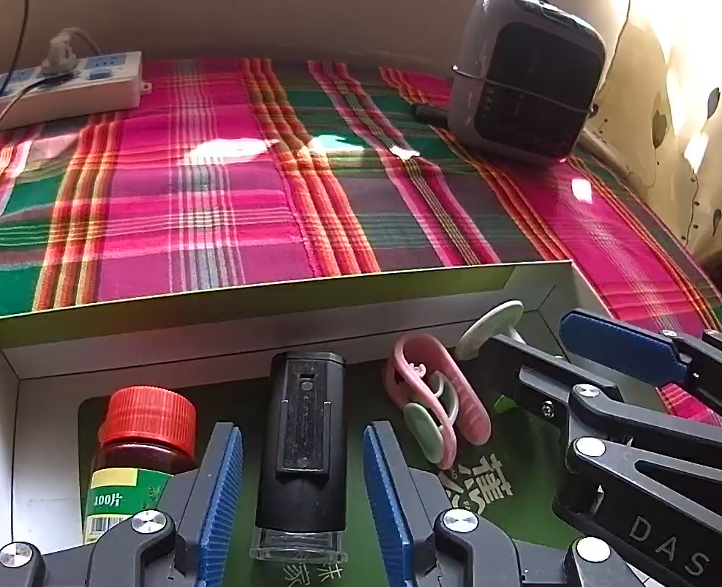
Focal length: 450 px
Operator: What's the 3D distance the red-capped bottle at (147, 444) to the open shallow box at (227, 305)? In millimetres, please.
Robot: About 53 mm
Operator: What's the 3D distance the plaid cloth at (227, 208) to the white power strip at (8, 102)? In millimetres, please.
Robot: About 210 mm
Operator: What's the 3D distance the surface at (56, 233) to the surface at (423, 416)? In millimetres, please.
Robot: About 186 mm
Operator: What's the 3D distance the surface at (415, 451) to the surface at (532, 236)? In millimetres, please.
Robot: About 178 mm
